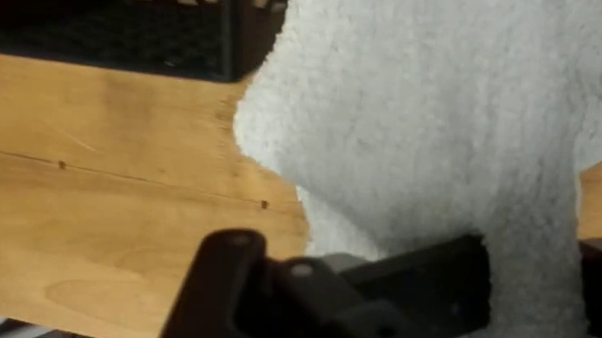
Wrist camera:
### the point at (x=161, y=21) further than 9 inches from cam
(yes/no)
yes

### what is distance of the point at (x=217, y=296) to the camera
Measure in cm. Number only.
11.1

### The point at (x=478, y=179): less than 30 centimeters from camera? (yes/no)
yes

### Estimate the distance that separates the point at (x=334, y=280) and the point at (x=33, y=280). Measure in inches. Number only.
18.2

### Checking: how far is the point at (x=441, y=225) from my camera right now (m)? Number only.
0.149

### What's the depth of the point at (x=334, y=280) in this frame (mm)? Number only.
114

